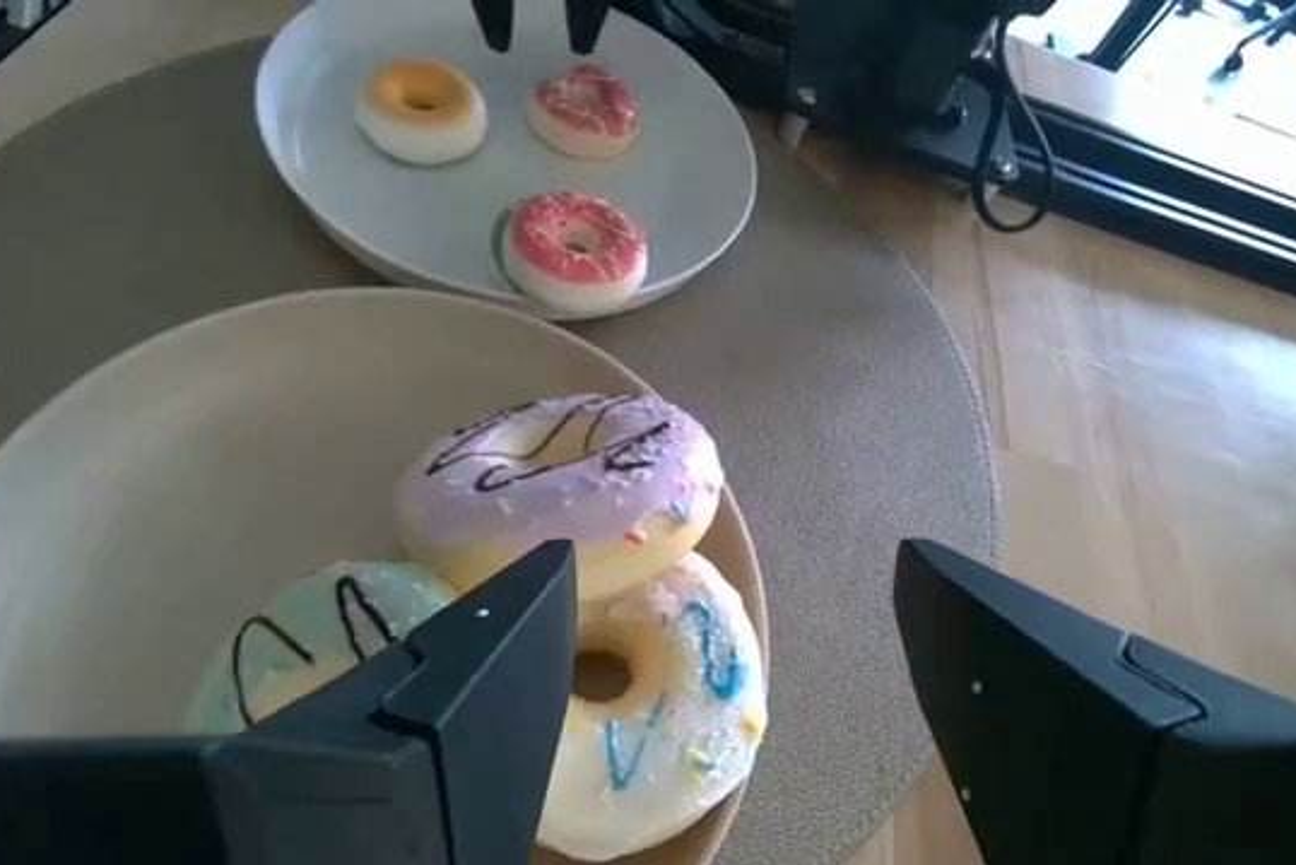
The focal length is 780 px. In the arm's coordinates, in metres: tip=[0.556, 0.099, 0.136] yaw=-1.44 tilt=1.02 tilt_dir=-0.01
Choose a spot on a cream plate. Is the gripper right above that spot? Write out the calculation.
Cream plate: pixel (37, 531)
Spot straight below the gripper: (636, 739)
Gap right in the picture: about -0.148 m
Gap up in the picture: about 0.044 m
Picture right, in the arm's axes = (cos(yaw), sin(yaw)) = (cos(-1.44), sin(-1.44)) = (0.130, -0.991)
Picture up, in the arm's axes = (-sin(yaw), cos(yaw)) = (0.991, 0.130)
Move = gap right * picture right + gap up * picture up = -0.148 * (0.130, -0.991) + 0.044 * (0.991, 0.130) = (0.024, 0.152) m
Goal = tip + move = (0.556, 0.099) + (0.024, 0.152) = (0.580, 0.251) m
Length of the move = sqrt(0.024^2 + 0.152^2) = 0.154 m
Lined up (within 0.02 m)? 0.154 >= 0.02, so no
